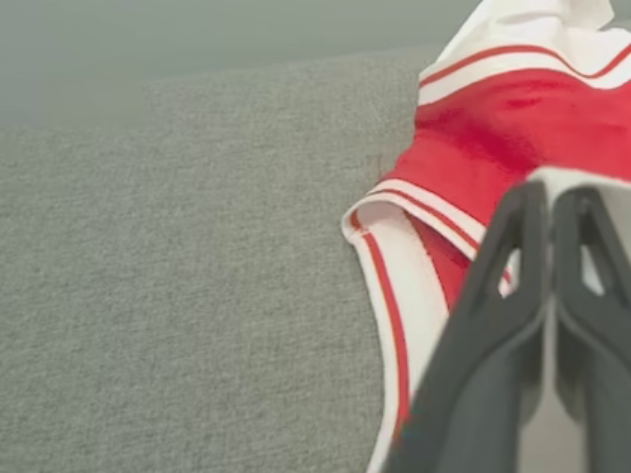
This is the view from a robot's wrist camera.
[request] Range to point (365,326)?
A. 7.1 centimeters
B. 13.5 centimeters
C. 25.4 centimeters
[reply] C
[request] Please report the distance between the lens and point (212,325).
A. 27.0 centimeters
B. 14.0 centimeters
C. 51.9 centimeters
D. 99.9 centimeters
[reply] A
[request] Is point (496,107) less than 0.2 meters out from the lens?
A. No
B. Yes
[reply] A
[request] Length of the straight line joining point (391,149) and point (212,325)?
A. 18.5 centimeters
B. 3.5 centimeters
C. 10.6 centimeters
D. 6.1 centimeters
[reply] C
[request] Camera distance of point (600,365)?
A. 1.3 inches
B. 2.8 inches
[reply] B
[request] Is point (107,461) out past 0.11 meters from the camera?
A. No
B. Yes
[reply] B
